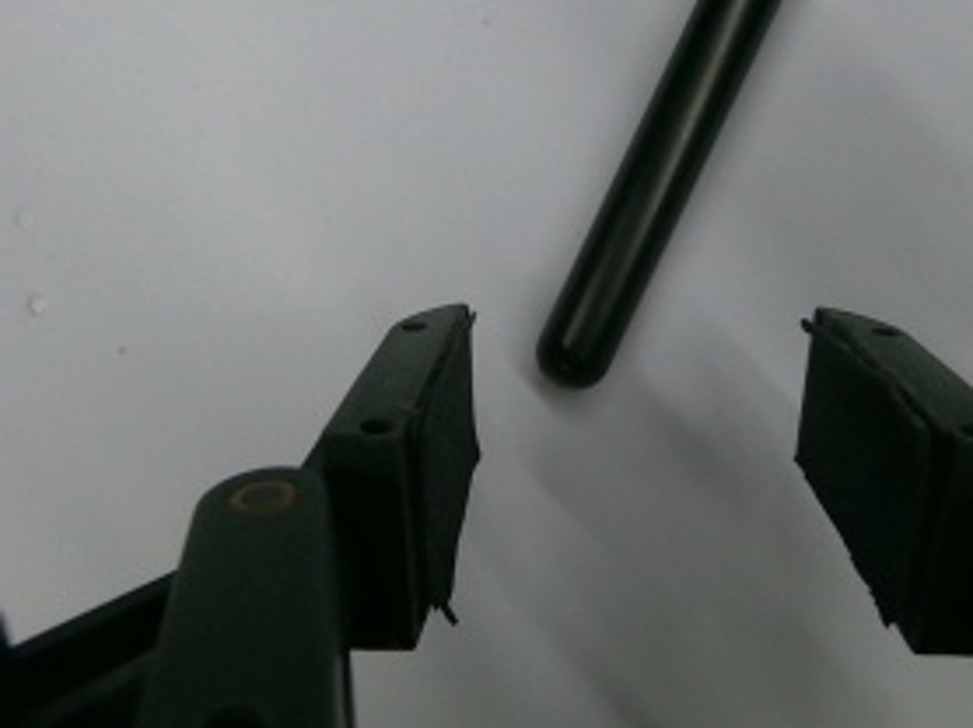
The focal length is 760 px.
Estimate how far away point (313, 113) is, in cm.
12.8
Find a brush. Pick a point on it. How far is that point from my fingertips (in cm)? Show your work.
Where the fingertips would meet: at (632, 380), depth ≈ 11.2 cm
Brush: at (670, 141), depth ≈ 11.3 cm
Ahead = object depth - fingertip depth = 11.3 - 11.2 = 0.1 cm
Right of the fingertips ≈ 0.6 cm
Down from the fingertips ≈ -3.5 cm
Distance = √(ahead² + right² + down²) = √(0.1² + 0.6² + (-3.5)²) = 3.6 cm
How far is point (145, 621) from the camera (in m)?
0.064
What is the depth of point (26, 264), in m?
0.131
